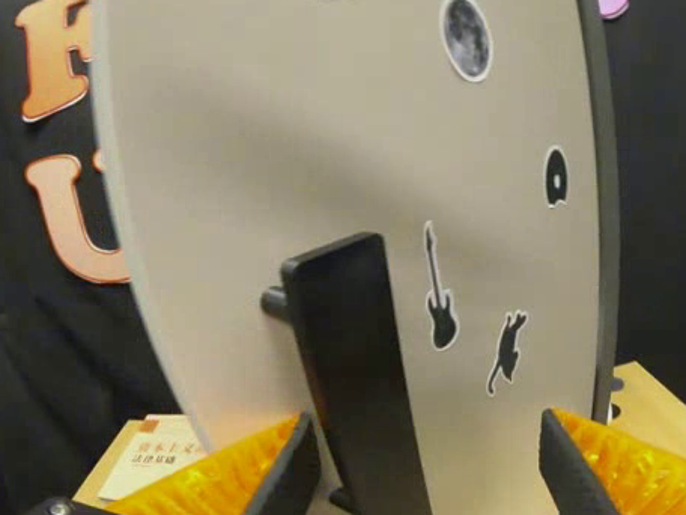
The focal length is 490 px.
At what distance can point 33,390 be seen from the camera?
1.051 m

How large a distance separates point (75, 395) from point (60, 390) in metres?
0.045

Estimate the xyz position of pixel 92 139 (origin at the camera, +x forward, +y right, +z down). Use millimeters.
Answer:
(919, -538, -265)

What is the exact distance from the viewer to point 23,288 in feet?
3.377

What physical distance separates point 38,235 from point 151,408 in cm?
52.9

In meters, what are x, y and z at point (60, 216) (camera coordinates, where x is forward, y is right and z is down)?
(0.969, -0.634, -0.088)

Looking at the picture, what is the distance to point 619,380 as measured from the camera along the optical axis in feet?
2.798

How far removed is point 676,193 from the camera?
2.990 ft

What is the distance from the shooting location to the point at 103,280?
39.34 inches

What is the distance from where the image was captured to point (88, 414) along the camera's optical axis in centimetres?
110.8

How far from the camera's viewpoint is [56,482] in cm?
103.6

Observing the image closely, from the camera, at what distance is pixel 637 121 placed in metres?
0.884

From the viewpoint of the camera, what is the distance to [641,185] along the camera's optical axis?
3.032ft

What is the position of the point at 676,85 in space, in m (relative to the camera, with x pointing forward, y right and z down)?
(0.843, 0.725, -0.432)

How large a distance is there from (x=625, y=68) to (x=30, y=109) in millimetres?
1339
